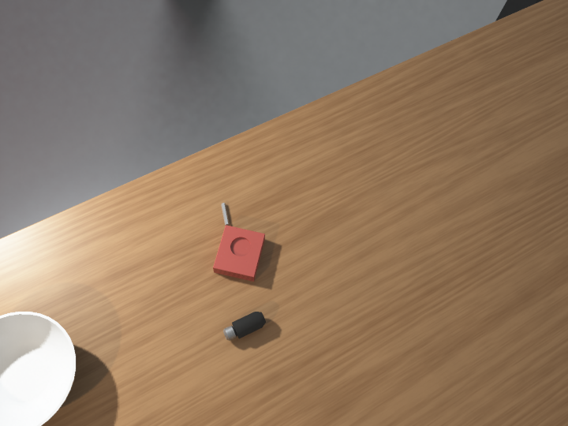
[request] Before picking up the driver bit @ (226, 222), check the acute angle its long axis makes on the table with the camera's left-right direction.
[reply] 78 degrees
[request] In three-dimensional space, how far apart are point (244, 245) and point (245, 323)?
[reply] 4 in
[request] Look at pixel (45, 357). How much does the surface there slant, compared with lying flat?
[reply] 4 degrees
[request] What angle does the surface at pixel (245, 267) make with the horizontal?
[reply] 0 degrees
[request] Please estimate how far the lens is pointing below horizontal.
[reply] 65 degrees
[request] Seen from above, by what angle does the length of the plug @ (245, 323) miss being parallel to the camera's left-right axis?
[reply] 27 degrees
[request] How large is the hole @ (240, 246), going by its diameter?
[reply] 1 in
